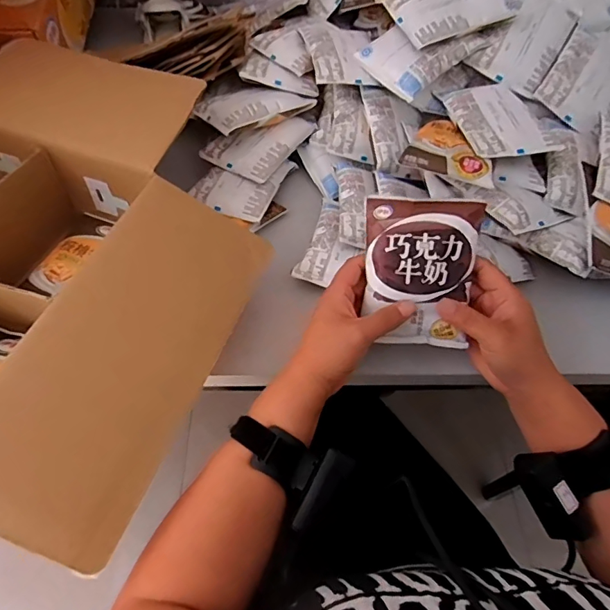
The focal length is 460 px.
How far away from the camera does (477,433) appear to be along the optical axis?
3.583ft

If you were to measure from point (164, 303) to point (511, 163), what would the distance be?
389 millimetres

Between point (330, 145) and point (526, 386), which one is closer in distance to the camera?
point (526, 386)

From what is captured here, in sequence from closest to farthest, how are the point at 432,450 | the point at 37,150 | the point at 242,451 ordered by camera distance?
1. the point at 242,451
2. the point at 37,150
3. the point at 432,450

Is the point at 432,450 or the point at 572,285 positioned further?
the point at 432,450

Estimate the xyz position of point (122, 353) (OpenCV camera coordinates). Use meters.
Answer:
(-0.143, 0.038, 0.356)

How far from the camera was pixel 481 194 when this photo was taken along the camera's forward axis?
48.4 cm

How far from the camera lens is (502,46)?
54.4 cm

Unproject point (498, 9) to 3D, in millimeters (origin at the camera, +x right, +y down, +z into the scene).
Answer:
(215, -330, 522)

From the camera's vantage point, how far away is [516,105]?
51.9 cm

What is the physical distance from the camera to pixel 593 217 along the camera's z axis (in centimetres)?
47.0

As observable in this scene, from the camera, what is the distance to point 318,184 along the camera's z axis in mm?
581

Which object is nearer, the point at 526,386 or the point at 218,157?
the point at 526,386

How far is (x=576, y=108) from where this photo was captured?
0.538 meters

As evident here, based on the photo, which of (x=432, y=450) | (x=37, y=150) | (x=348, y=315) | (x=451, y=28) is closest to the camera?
(x=348, y=315)

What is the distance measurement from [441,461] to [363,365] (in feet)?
2.541

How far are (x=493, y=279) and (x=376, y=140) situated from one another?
0.753 feet

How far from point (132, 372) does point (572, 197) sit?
47.1 cm

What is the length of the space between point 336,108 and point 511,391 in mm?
382

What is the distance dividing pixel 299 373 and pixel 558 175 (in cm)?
36.3

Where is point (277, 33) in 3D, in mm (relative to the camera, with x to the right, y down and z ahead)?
(-36, -353, 601)

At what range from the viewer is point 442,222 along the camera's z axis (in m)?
0.396

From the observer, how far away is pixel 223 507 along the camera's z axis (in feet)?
1.117
